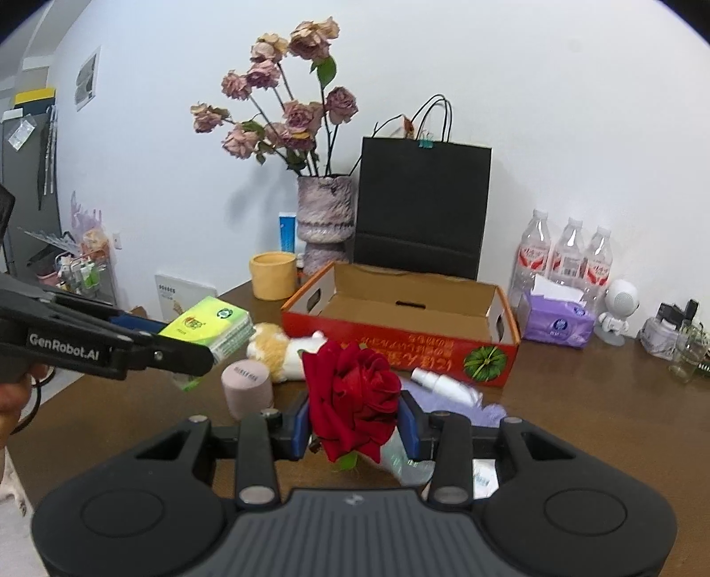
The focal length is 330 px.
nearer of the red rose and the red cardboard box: the red rose
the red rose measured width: 3.5 cm
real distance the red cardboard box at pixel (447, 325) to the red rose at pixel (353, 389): 48.2 cm
